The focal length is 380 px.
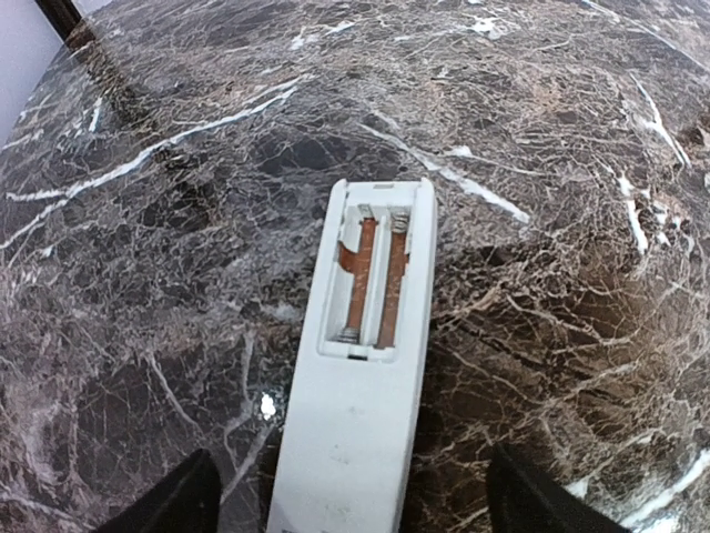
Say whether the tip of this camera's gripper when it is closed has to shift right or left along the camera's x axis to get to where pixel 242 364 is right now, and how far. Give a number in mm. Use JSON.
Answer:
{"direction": "left", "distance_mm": 39}

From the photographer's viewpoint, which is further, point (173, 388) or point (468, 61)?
point (468, 61)

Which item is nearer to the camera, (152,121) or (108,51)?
(152,121)

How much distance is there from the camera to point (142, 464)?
118 mm

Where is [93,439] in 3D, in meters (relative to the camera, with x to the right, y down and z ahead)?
(-0.105, 0.071, 0.124)

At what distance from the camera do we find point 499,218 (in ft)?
0.456

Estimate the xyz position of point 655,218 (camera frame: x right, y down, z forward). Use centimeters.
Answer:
(13.7, -2.2, 12.9)

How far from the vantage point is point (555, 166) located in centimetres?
14.5

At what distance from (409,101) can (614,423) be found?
16.3 cm

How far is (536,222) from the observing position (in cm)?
13.6

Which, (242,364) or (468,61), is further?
(468,61)

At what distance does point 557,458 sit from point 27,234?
28.9 centimetres

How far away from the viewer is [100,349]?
0.140 metres

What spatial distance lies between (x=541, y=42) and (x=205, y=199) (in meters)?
0.211

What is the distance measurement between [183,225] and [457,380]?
12.8 cm

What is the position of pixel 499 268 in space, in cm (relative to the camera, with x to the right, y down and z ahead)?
(5.6, 0.0, 13.1)

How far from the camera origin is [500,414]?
0.111 m

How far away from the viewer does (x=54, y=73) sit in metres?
0.265

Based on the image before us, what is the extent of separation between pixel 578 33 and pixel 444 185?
168mm

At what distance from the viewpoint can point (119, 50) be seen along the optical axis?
24.9cm

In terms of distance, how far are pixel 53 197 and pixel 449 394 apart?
241 mm

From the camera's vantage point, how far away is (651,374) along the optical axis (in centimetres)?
10.5

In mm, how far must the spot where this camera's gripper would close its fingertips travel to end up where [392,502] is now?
14

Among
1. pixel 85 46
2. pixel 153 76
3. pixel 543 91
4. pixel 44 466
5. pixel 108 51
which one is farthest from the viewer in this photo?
pixel 85 46

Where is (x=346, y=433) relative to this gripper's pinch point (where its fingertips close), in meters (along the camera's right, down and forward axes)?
(-0.002, -0.009, 0.004)

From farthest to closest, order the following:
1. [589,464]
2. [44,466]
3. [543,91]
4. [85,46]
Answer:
1. [85,46]
2. [543,91]
3. [44,466]
4. [589,464]

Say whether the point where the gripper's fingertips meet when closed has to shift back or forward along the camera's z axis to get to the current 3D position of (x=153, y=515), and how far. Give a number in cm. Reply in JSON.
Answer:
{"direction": "back", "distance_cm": 3.4}
